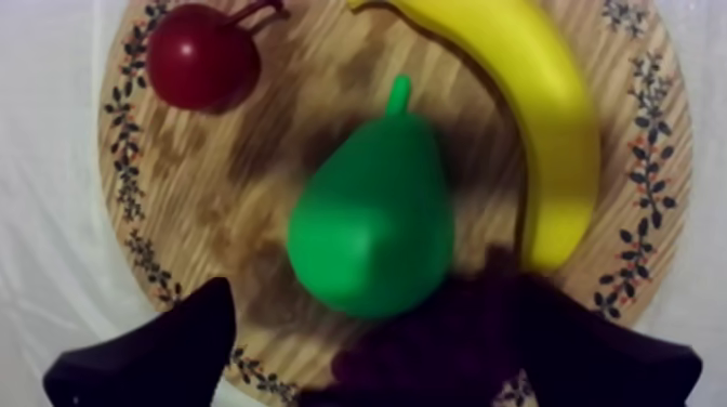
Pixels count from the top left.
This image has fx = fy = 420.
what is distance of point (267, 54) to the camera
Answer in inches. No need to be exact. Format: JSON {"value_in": 8}
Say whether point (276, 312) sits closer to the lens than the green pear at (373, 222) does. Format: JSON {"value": false}
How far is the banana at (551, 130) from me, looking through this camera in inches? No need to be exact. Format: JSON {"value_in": 6}
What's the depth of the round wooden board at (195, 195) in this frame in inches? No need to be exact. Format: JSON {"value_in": 9}
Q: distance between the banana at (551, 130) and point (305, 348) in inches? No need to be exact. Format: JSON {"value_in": 7}
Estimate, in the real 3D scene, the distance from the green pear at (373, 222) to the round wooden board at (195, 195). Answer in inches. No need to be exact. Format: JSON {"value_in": 5}
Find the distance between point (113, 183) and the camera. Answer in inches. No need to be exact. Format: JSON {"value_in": 9}
